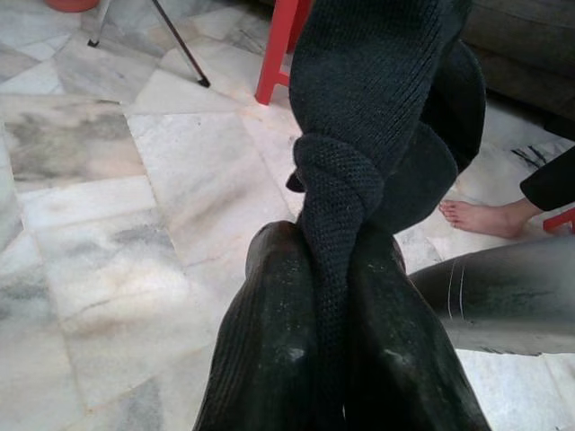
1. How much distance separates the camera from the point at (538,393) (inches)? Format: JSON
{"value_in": 34}
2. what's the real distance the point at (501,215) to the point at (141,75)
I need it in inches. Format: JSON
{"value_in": 47}
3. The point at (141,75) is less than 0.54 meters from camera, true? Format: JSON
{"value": false}
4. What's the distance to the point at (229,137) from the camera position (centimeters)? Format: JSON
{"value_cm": 110}
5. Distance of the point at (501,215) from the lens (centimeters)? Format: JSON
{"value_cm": 104}
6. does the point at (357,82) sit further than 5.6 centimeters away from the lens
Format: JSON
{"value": true}
